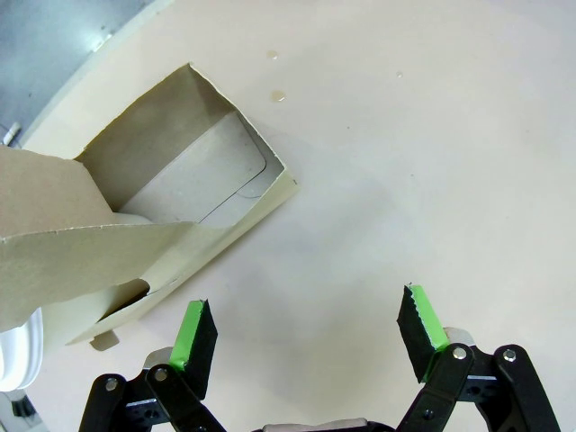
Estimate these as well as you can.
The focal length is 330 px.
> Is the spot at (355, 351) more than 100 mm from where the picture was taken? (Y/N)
Y
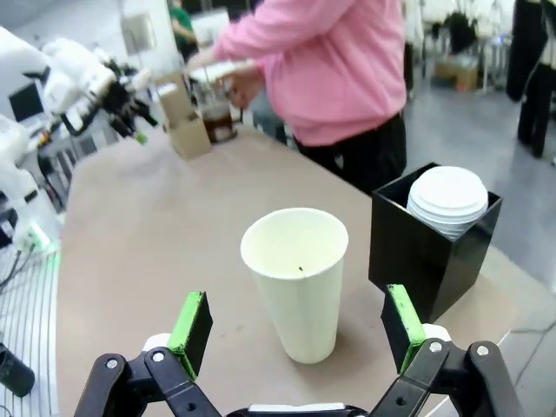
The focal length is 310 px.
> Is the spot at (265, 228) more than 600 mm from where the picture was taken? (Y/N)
N
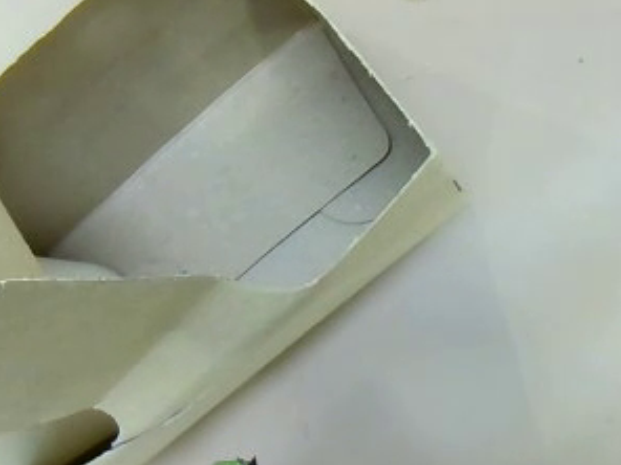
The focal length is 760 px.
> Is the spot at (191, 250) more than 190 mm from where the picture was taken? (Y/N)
Y
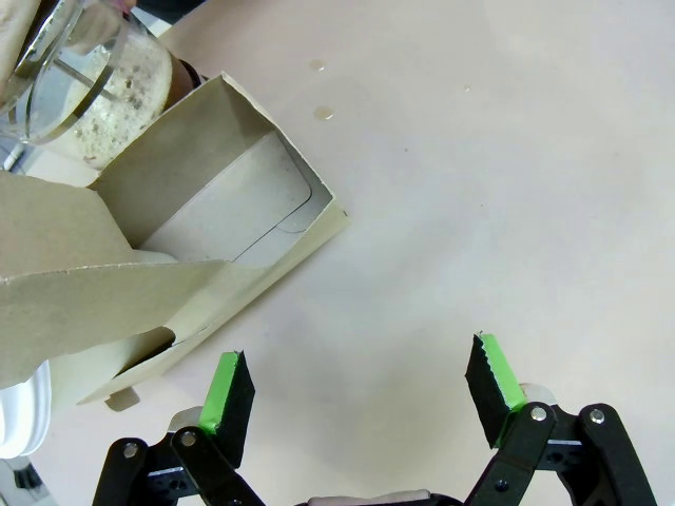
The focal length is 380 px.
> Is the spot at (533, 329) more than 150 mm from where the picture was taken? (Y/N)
Y
